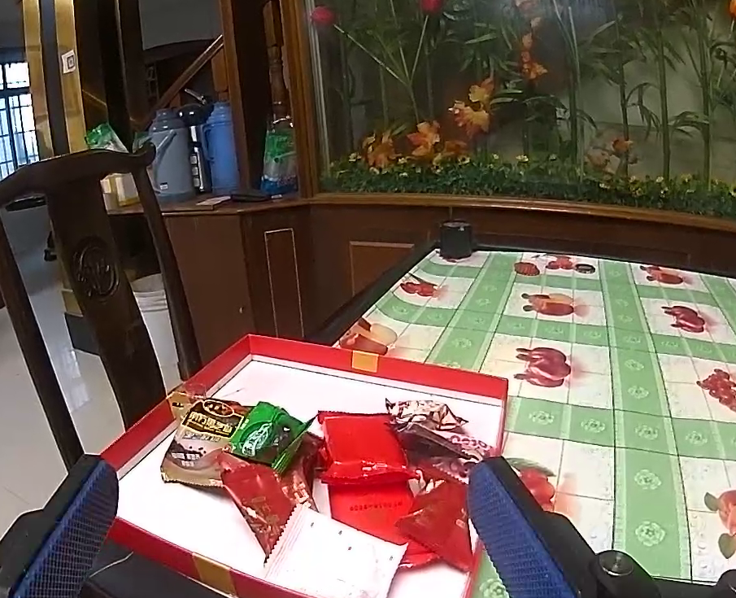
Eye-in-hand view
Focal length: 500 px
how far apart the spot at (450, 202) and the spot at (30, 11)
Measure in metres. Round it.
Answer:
Somewhere around 2.15 m.
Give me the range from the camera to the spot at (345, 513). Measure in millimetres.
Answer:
About 286 mm.
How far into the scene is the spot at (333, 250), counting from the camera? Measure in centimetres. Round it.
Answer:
I'd say 174 cm.
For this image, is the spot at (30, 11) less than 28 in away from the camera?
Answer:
No
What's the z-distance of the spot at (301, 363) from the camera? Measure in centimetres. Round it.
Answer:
Its depth is about 48 cm.
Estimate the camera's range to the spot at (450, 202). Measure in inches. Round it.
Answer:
The depth is 60 in.
